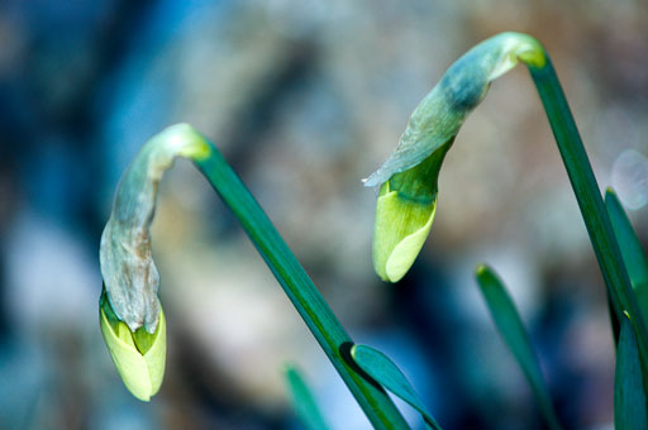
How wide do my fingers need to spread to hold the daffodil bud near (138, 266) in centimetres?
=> 1.1 centimeters
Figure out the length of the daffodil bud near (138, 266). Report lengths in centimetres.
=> 5.0 centimeters
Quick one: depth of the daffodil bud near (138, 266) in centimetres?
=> 17.5 centimeters
